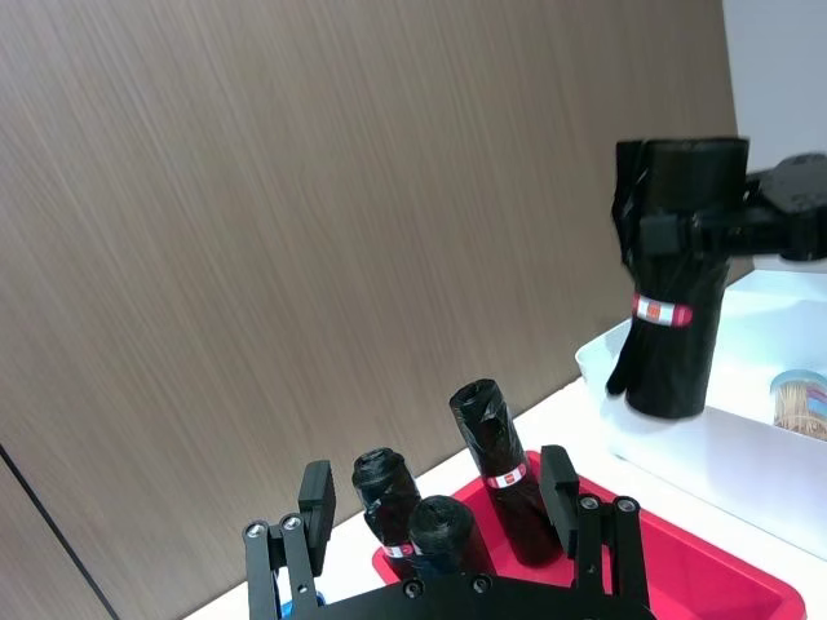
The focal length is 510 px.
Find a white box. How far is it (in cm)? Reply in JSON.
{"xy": [763, 472], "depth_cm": 37.6}
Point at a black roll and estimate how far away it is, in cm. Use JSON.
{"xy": [446, 536], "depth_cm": 27.7}
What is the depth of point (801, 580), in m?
0.364
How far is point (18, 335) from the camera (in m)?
0.426
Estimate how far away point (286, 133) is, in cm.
50.2
